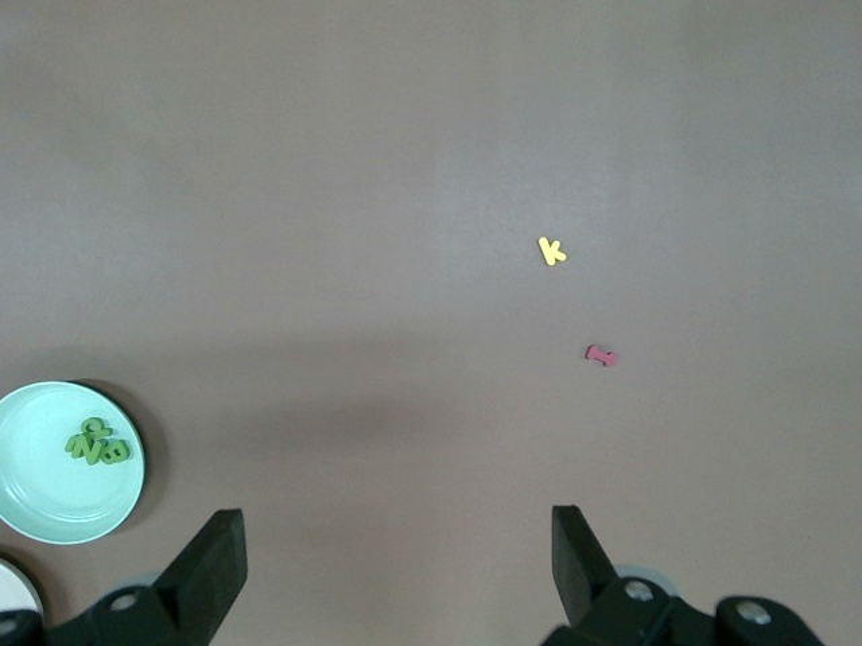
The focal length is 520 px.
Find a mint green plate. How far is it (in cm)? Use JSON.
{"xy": [63, 501], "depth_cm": 63.5}
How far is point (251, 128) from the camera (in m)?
0.590
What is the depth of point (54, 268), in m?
0.611
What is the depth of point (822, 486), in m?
0.627
